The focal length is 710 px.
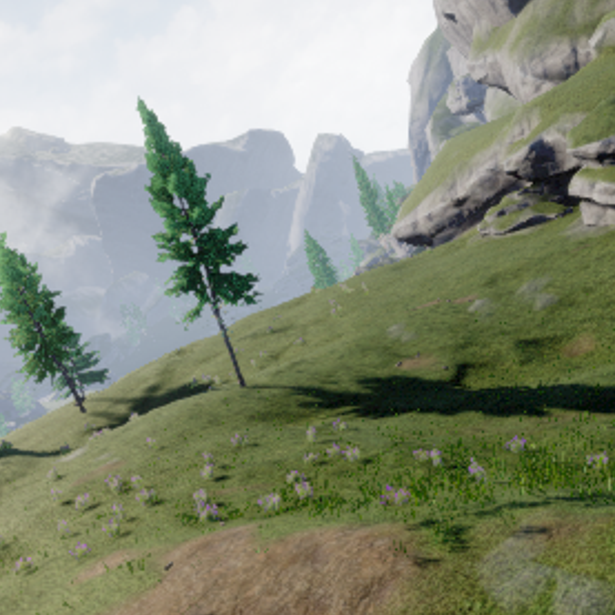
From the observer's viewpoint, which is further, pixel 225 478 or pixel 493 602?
pixel 225 478

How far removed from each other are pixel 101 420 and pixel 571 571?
39714 millimetres

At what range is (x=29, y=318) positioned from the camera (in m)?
50.0

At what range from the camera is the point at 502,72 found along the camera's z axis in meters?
75.7

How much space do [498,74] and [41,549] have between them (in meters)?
69.9

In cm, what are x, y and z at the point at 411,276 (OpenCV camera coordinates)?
(695, -191, 5141)

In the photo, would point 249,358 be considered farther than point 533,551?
Yes

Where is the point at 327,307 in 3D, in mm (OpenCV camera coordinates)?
(1129, 228, 51873)

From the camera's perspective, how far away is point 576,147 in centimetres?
4576

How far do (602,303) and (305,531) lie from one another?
26.1 metres

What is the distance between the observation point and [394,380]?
34857 millimetres

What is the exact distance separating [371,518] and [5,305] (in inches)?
1468

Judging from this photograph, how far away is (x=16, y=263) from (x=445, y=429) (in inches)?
1281

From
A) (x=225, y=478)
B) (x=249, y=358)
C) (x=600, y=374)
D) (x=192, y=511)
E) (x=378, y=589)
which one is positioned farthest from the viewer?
(x=249, y=358)

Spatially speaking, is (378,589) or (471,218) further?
(471,218)

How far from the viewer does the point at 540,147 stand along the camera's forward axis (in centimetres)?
5387

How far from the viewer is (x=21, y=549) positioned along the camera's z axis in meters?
24.2

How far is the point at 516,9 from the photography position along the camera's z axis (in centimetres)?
7578

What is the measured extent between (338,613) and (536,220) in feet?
142

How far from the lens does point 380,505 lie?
18.1 m

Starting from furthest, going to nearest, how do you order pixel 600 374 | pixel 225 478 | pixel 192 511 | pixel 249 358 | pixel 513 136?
pixel 513 136
pixel 249 358
pixel 600 374
pixel 225 478
pixel 192 511

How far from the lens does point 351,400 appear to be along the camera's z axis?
33759 millimetres

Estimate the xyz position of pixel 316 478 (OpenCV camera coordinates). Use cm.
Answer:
(18, 541, 2196)
